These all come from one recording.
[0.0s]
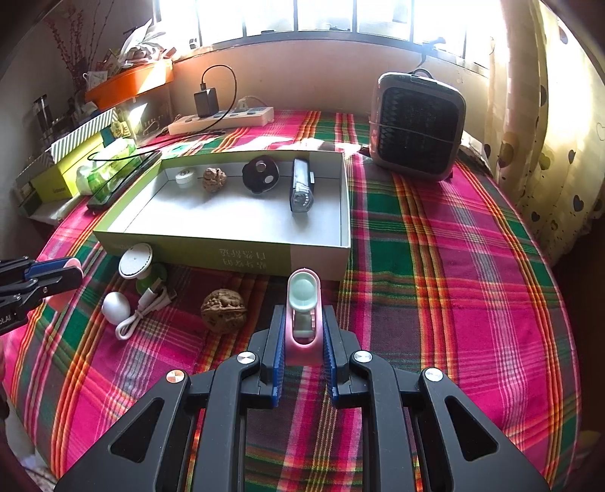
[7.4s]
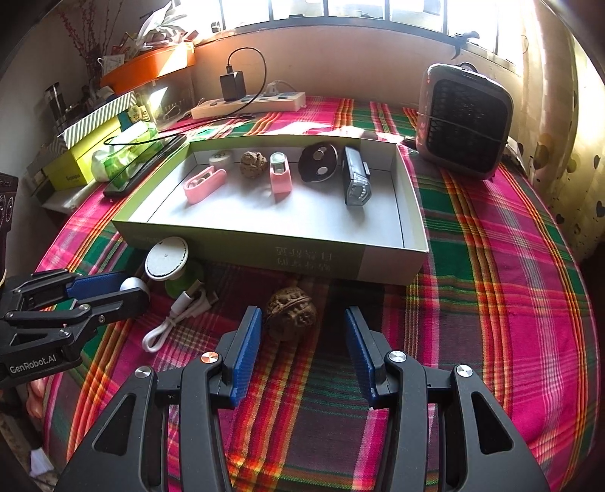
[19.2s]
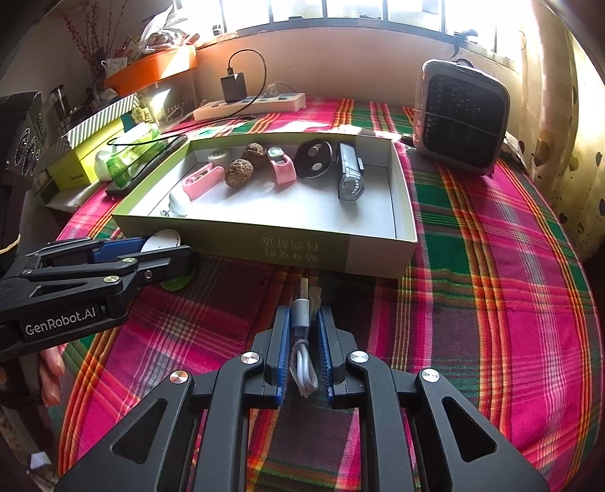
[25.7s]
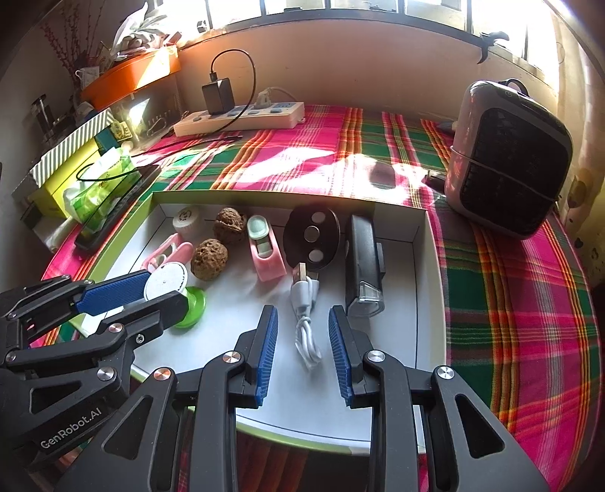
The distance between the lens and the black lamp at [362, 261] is 0.13 meters.
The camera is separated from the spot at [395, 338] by 0.13 meters.
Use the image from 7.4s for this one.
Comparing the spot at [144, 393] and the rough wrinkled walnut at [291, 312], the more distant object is the rough wrinkled walnut at [291, 312].
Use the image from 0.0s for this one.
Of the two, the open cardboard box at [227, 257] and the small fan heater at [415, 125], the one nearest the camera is the open cardboard box.
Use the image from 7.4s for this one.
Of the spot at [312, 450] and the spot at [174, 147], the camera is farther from the spot at [174, 147].
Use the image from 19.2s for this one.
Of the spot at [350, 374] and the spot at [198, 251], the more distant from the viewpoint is the spot at [198, 251].
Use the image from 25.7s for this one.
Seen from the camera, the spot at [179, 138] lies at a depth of 0.38 meters.
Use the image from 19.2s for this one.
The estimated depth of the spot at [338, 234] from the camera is 0.12 meters.
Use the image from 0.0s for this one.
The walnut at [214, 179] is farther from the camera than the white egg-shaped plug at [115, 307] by 0.10 meters.
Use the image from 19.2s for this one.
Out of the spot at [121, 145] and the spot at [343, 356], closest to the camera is the spot at [343, 356].
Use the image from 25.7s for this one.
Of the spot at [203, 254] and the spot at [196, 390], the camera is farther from the spot at [203, 254].
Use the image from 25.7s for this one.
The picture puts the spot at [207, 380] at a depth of 0.06 meters.
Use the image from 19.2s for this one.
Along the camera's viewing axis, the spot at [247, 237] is 0.14 meters out.
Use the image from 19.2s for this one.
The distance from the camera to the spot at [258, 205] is 0.20 meters.
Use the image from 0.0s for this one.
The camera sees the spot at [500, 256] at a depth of 0.18 meters.
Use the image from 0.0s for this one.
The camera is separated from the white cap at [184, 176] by 0.25 meters.
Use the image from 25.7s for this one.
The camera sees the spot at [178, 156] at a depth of 0.31 meters.
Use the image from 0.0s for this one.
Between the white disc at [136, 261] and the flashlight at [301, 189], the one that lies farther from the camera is the flashlight.
